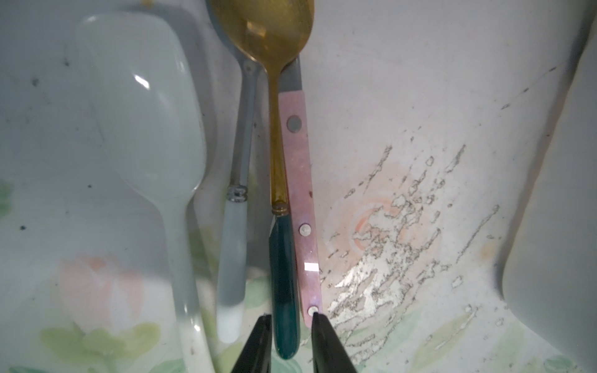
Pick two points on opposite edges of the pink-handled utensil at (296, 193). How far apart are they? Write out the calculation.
Actual size ≈ 1.1 cm
Endpoints: (288, 194), (312, 192)
Apparent size = √((312 - 288)² + (194 - 192)²) = 24 px
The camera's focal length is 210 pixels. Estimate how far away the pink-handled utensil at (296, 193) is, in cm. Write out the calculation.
Depth = focal length · actual size / apparent size = 210 · 1.1 / 24 = 9.6 cm
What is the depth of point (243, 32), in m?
0.08
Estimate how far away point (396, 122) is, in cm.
10.6
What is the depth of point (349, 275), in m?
0.12
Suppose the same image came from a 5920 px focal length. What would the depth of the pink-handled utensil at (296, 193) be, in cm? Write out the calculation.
Depth = focal length · actual size / apparent size = 5920 · 1.1 / 24 = 271.3 cm
